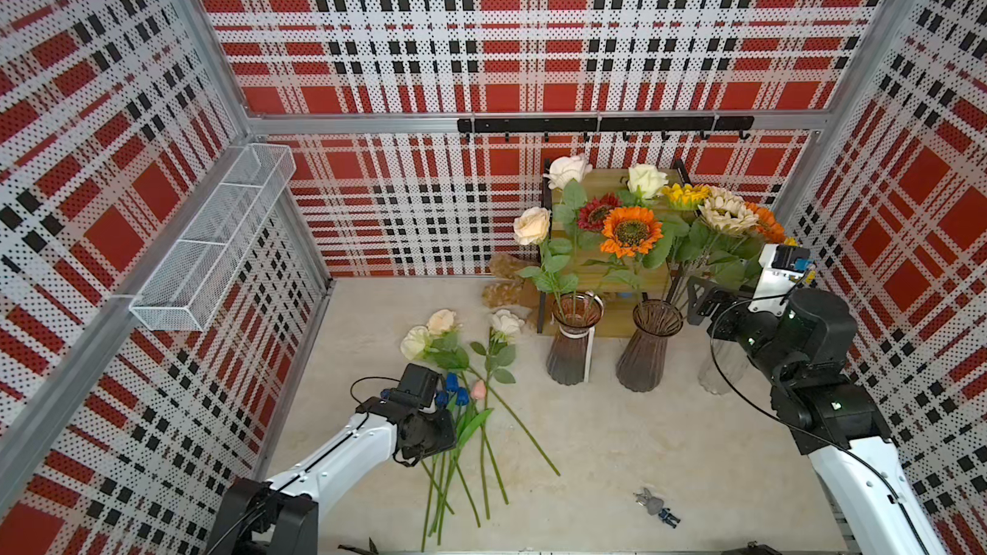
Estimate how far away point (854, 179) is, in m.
0.89
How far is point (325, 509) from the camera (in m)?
0.49
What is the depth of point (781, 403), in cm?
49.7
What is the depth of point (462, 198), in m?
1.10
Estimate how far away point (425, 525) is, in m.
0.83
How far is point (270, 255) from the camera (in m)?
1.04
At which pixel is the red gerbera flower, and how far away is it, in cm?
(591, 213), 79.2 cm
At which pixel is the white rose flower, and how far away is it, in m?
(646, 181), 0.801 m
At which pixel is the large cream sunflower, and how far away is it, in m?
(724, 208), 0.756 m
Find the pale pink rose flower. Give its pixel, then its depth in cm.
(569, 172), 79.6 cm
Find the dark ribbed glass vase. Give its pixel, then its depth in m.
(640, 367), 0.957 m
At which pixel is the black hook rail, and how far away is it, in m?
(497, 125), 0.902 m
